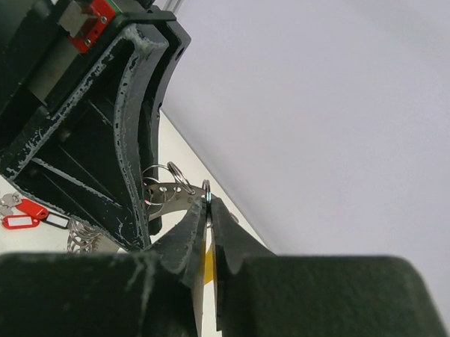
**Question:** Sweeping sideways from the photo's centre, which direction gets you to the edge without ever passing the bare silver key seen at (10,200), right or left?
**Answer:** Right.

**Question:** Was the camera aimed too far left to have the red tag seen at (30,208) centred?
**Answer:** No.

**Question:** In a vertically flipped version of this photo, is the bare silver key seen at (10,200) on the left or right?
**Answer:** Left.

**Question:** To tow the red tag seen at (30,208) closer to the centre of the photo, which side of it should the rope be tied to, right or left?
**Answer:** Right.

